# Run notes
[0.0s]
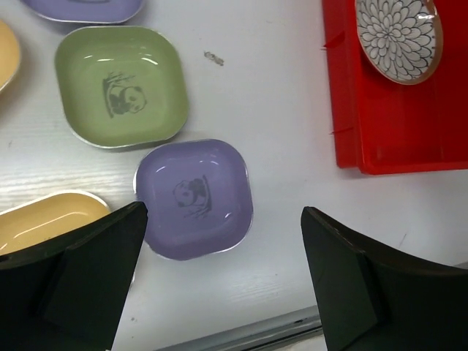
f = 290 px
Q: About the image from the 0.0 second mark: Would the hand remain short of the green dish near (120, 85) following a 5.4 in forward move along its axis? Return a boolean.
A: true
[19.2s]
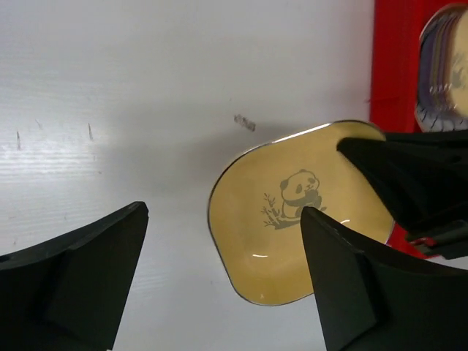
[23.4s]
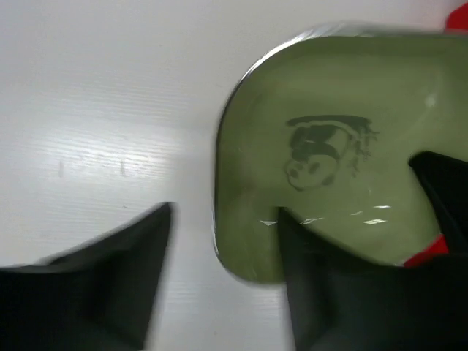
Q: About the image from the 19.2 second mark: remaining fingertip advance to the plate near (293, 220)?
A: Something like 1.8 in.
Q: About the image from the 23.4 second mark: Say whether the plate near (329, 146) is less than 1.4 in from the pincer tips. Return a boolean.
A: false
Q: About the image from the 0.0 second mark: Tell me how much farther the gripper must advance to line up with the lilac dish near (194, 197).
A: 5.7 in in the pointing direction.
